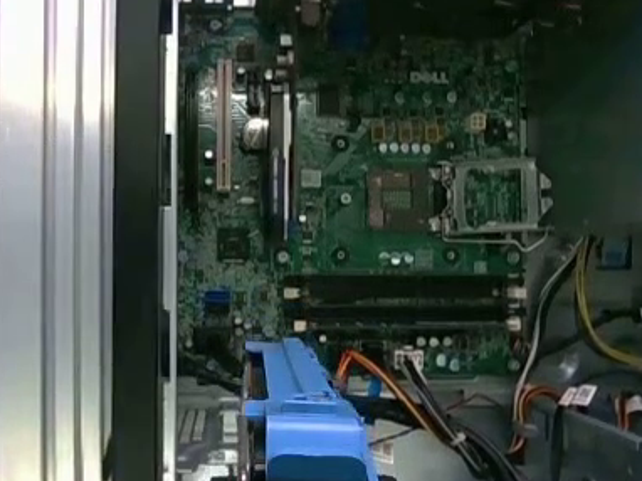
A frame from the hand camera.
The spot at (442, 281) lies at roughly 18 inches from the camera.
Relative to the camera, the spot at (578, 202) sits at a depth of 16 inches.
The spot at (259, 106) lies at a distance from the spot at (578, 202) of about 8 inches.
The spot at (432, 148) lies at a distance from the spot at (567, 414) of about 7 inches.
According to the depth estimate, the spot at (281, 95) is 15 inches from the camera.
